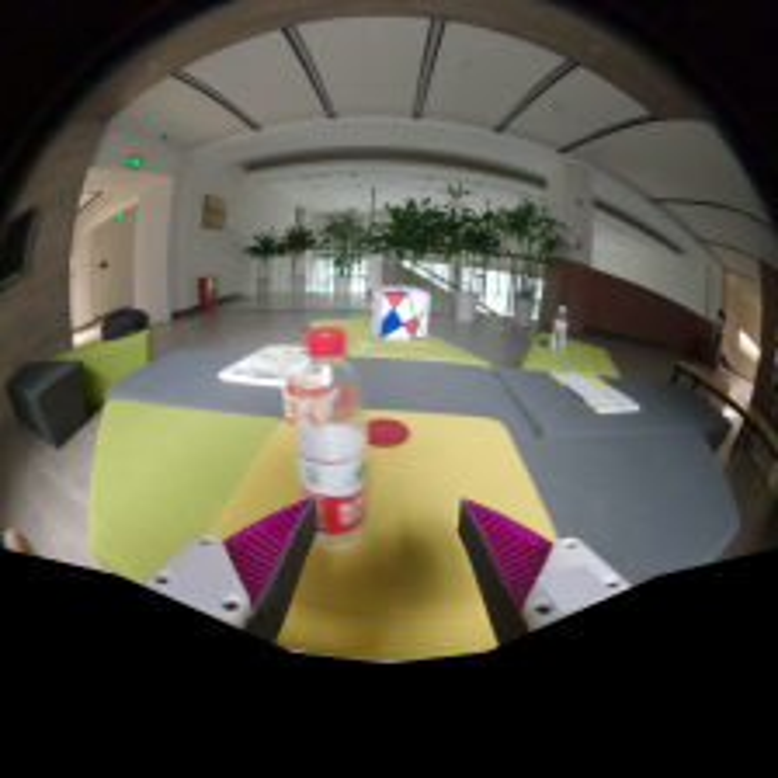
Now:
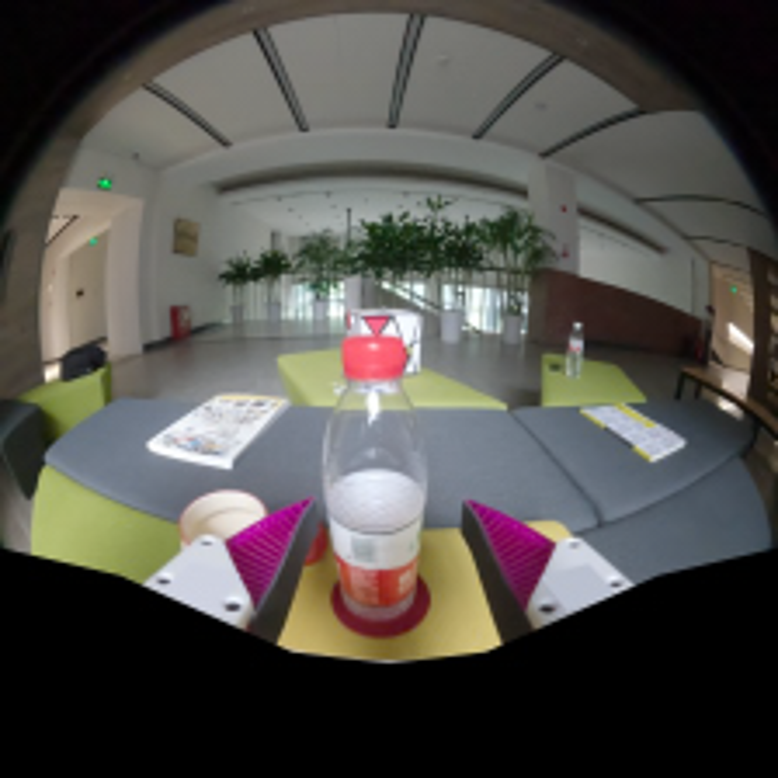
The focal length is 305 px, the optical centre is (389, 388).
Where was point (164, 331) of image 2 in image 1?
[192, 301]
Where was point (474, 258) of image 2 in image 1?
[491, 244]
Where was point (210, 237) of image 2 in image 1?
[237, 213]
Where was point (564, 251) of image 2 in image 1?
[577, 244]
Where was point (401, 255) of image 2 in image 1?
[421, 237]
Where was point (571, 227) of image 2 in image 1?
[586, 221]
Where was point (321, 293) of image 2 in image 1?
[344, 269]
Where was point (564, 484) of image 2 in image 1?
[516, 412]
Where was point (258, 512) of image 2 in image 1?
[327, 379]
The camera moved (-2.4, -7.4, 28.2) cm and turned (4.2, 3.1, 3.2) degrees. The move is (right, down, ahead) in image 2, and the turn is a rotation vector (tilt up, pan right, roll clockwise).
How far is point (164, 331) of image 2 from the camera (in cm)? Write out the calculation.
Same point in image 1: (192, 301)
Lens distortion: too large to triangulate
Depth by eye ≈ 394.9 cm
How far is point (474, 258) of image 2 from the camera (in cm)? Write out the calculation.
Same point in image 1: (491, 244)
Lens distortion: too large to triangulate
Depth by eye ≈ 362.6 cm
